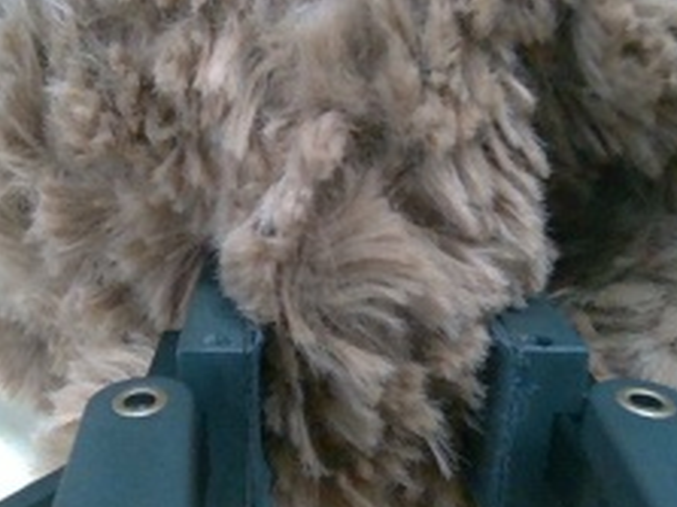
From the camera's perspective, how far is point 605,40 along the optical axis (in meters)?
0.08

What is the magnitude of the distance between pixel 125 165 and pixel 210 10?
0.03 m

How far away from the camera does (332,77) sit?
3.09 inches

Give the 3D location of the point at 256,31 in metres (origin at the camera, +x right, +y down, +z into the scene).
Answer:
(-0.010, -0.027, 0.081)

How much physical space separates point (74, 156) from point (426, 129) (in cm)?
5.1

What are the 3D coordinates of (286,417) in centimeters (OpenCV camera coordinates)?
(-0.7, 2.1, 8.2)

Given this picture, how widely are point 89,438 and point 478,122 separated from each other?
5.5cm

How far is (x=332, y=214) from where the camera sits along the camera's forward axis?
0.08 meters

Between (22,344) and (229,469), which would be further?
(22,344)

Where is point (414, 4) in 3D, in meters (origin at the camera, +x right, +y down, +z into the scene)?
(0.009, -0.029, 0.076)

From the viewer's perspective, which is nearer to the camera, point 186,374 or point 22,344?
point 186,374

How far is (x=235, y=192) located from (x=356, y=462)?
3.7 cm

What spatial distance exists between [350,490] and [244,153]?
0.04m

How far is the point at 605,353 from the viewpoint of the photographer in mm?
94

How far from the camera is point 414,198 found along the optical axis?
3.17 inches

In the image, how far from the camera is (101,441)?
0.204 feet

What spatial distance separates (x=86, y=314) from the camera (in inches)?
4.15

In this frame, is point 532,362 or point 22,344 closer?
point 532,362

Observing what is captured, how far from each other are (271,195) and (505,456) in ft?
0.14

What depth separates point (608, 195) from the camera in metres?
0.09

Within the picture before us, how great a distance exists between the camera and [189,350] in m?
0.07
